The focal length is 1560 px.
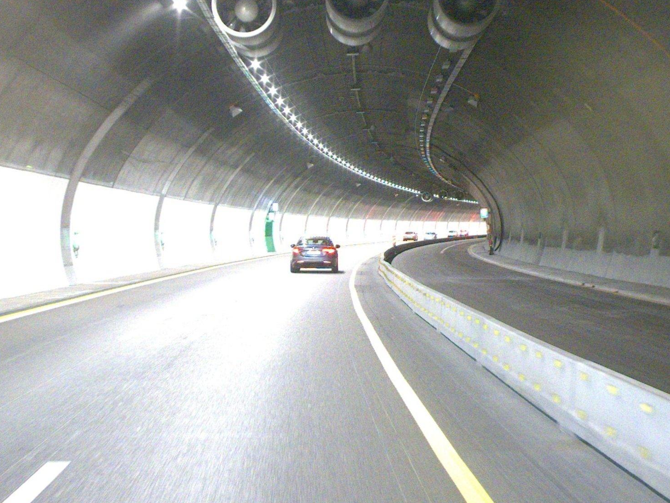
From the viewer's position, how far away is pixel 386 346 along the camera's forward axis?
67.4 feet

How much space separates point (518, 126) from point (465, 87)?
3.57m

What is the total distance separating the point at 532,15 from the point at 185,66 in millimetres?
10438

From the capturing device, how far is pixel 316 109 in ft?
259

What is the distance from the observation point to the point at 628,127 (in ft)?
149

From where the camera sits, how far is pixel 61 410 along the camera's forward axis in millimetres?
13130

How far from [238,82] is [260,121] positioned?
16.2 m

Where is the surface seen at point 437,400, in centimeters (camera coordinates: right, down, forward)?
(93, 134, 1414)

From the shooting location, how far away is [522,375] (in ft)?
50.0

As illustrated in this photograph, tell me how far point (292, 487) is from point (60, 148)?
101 feet

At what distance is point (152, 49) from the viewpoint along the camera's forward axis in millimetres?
39863

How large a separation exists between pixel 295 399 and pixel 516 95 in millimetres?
44680

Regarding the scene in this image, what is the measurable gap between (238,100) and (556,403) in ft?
157

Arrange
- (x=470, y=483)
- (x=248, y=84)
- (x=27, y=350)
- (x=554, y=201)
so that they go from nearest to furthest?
(x=470, y=483) < (x=27, y=350) < (x=248, y=84) < (x=554, y=201)

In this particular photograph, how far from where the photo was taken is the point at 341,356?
19139mm

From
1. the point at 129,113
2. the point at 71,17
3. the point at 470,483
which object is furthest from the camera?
the point at 129,113

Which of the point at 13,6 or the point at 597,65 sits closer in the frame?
the point at 13,6

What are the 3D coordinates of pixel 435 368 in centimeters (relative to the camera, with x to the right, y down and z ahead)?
(113, 131, 1759)

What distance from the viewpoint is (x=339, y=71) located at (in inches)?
2556

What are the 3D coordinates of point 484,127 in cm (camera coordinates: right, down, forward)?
(738, -606, 7720)

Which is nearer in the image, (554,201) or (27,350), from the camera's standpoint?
(27,350)

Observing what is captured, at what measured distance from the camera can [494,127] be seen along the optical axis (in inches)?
2891

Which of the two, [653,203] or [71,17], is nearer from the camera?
[71,17]
